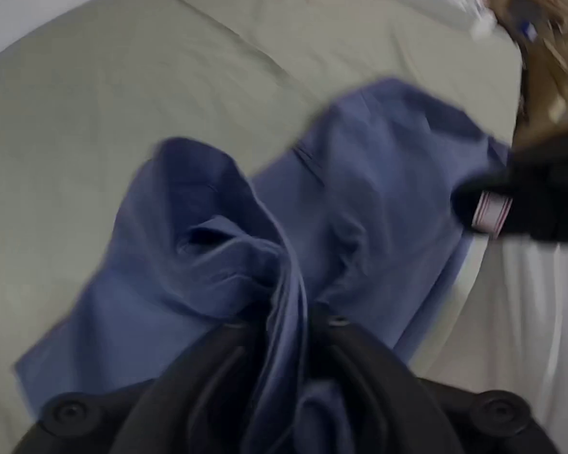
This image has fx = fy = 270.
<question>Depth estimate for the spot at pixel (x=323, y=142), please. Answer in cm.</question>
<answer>21.6 cm.</answer>
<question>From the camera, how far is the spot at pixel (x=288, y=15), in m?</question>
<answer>0.392 m.</answer>
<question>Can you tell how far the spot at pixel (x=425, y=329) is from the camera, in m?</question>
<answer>0.151 m.</answer>
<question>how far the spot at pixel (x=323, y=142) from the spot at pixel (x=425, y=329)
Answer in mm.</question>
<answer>160 mm.</answer>
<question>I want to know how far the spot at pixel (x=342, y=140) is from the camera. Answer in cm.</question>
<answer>20.9 cm.</answer>
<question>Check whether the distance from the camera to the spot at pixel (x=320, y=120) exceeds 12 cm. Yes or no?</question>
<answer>Yes.</answer>
